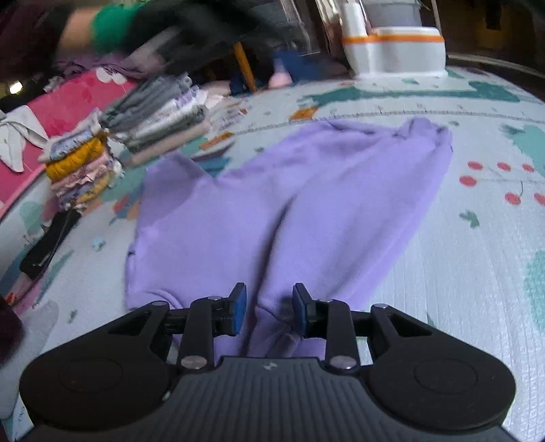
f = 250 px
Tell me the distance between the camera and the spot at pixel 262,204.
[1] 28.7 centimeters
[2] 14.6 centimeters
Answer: 1
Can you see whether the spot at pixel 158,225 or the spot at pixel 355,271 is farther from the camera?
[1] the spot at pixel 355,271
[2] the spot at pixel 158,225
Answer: 2
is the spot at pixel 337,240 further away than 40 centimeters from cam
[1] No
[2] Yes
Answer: 1
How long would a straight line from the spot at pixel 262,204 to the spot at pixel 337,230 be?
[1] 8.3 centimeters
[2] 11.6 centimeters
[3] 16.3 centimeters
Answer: 2
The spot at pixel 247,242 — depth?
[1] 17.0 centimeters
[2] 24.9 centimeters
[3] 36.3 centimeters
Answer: 2
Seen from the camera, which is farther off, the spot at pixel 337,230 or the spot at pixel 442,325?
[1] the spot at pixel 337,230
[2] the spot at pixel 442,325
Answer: 1
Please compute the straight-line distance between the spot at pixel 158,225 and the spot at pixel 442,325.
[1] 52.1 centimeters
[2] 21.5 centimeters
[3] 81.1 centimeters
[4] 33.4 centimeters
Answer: 4
